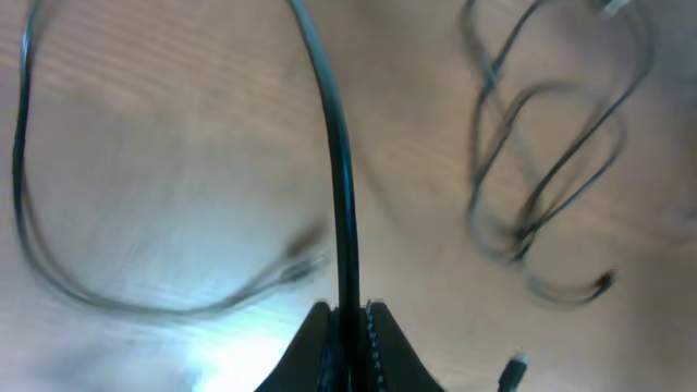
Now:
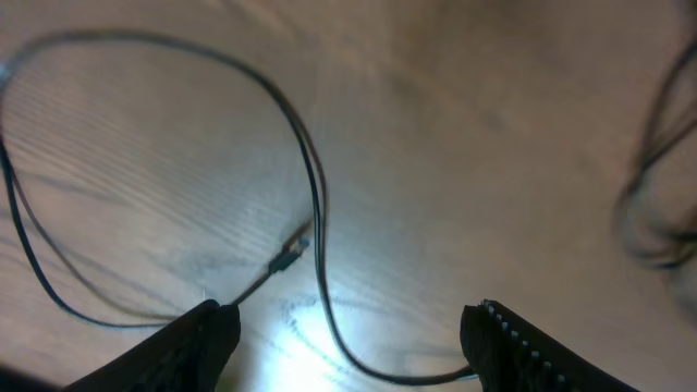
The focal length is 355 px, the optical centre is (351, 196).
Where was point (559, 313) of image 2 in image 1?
[444, 321]
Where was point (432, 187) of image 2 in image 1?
[310, 233]
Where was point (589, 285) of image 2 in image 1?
[462, 291]
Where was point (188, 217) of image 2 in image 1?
[58, 312]
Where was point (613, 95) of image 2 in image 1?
[440, 132]
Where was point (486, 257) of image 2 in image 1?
[371, 286]
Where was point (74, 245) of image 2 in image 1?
out of view
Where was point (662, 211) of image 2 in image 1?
[499, 217]
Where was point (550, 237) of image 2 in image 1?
[421, 257]
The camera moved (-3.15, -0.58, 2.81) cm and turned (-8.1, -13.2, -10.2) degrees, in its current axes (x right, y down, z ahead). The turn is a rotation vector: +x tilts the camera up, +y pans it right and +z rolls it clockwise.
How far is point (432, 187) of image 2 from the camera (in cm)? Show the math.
Match in image 1: (310, 233)
Lens distortion: small
Corrected for the turn = (310, 233) rotated by (8.1, 13.2, 10.2) degrees = (390, 182)
Parallax in x = 390 − 432 = -42 px
Pixels from centre = 390 − 351 = 39 px
Depth = (focal length × move right − pixels from centre × move ahead) / parallax = (355 × (-3.15) − 39 × 2.81) / (-42) = (-1118.25 − 109.59) / (-42) = -1227.84 / (-42) = 29.2 cm
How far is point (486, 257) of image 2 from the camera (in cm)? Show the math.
Match in image 1: (371, 286)
Lens distortion: small
Corrected for the turn = (371, 286) rotated by (8.1, 13.2, 10.2) degrees = (441, 246)
Parallax in x = 441 − 486 = -45 px
Pixels from centre = 441 − 351 = 90 px
Depth = (focal length × move right − pixels from centre × move ahead) / parallax = (355 × (-3.15) − 90 × 2.81) / (-45) = (-1118.25 − 252.9) / (-45) = -1371.15 / (-45) = 30.5 cm
